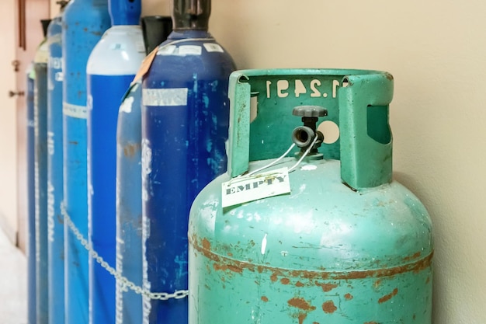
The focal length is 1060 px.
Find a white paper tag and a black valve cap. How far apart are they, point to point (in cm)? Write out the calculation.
White paper tag: at (255, 187), depth ~ 138.8 cm
Black valve cap: at (310, 111), depth ~ 140.5 cm
Difference in the image plane ~ 12.3 cm
Depth difference = 140.5 - 138.8 = 1.7 cm
Straight-line distance = sqrt(difference in the image plane**2 + depth difference**2) = sqrt(12.3**2 + 1.7**2) = 12.4 cm
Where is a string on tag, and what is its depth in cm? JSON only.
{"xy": [272, 162], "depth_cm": 146.4}
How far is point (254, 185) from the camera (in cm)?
139.4
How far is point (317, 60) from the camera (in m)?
1.741
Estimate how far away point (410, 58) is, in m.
1.528
